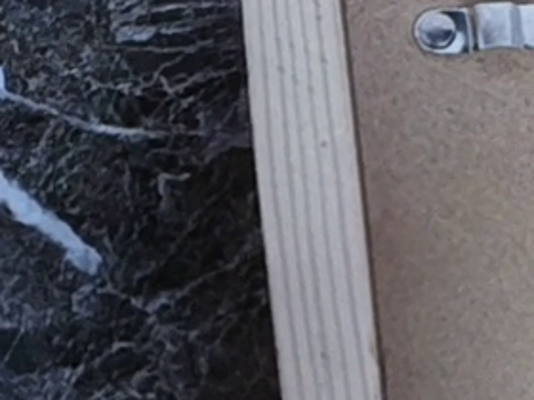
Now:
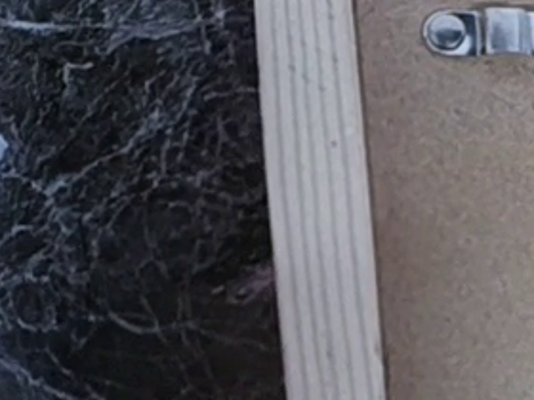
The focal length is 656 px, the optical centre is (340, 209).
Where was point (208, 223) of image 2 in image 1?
hidden
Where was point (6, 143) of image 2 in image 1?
[100, 257]
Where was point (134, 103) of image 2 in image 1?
[238, 218]
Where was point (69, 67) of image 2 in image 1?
[164, 178]
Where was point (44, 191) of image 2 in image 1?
[145, 308]
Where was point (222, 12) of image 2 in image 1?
hidden
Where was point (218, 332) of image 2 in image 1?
out of view
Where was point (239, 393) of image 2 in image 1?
out of view
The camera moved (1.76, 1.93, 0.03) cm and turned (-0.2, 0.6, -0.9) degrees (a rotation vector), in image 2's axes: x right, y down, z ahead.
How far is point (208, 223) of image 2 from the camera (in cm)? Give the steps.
Match in image 1: hidden, so can't triangulate
Depth: about 11.0 cm
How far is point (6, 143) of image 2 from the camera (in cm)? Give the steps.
Match in image 1: (100, 257)
Lens distortion: too large to triangulate
Depth: about 10.8 cm
